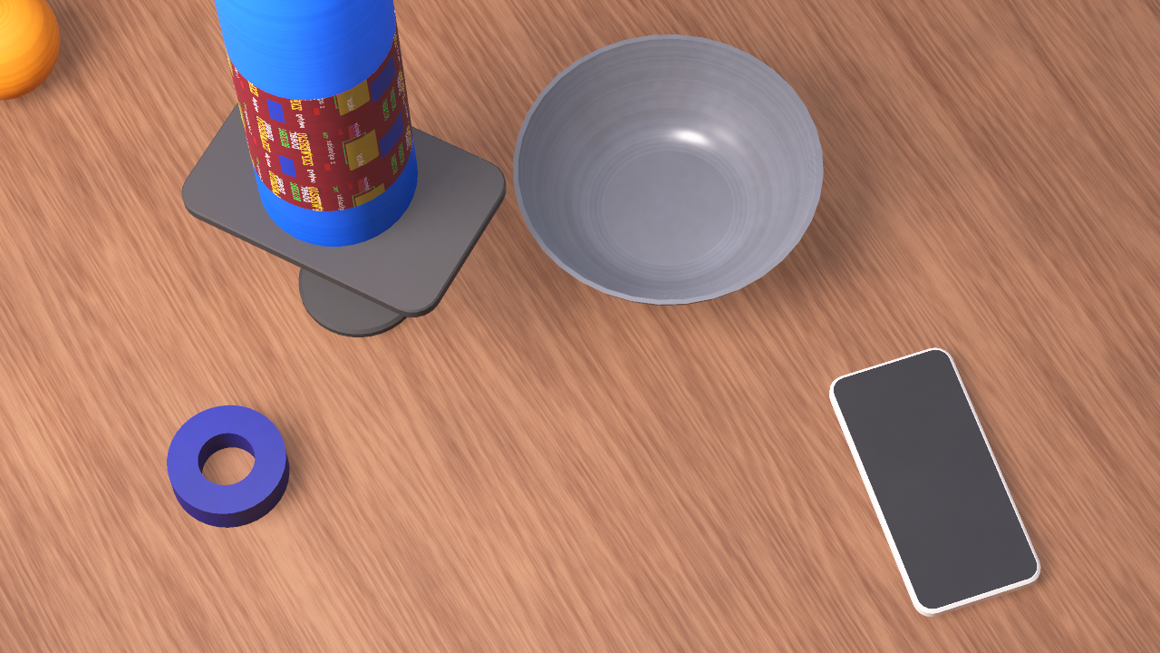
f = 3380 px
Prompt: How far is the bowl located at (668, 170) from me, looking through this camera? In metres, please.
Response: The camera is 1.98 m from the bowl located at (668, 170).

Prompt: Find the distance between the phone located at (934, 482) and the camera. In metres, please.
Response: It's about 1.88 m away.

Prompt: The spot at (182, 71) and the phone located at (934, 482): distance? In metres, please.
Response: They're about 0.52 m apart.

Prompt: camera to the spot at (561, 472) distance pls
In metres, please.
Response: I'd estimate 1.90 m.

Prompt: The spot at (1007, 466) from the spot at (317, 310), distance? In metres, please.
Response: roughly 0.40 m

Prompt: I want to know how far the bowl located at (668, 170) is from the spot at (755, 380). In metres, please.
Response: It's about 0.14 m.

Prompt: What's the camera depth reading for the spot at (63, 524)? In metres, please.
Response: 1.89 m from the camera.

